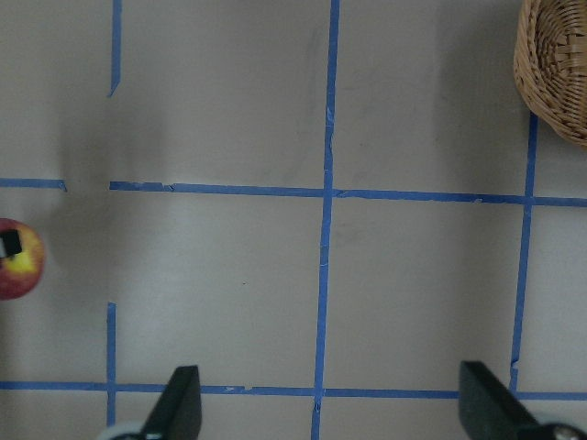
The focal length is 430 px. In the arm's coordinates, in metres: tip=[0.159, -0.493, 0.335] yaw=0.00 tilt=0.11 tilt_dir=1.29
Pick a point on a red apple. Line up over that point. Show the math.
Red apple: at (21, 269)
Where the gripper would land: (298, 267)
Offset right in the picture ≈ -0.270 m
Offset up in the picture ≈ 0.013 m
Picture right, in the arm's axes = (cos(yaw), sin(yaw)) = (cos(0.00), sin(0.00)) = (1.000, 0.000)
Picture up, in the arm's axes = (-sin(yaw), cos(yaw)) = (0.000, 1.000)
Move = offset right × picture right + offset up × picture up = -0.270 × (1.000, 0.000) + 0.013 × (0.000, 1.000) = (-0.270, 0.013) m
Goal = tip + move = (0.159, -0.493) + (-0.270, 0.013) = (-0.111, -0.480) m
Length of the move = √((-0.270)² + 0.013²) = 0.270 m
Lined up before the move (within 0.02 m)? 0.270 ≥ 0.02, so no
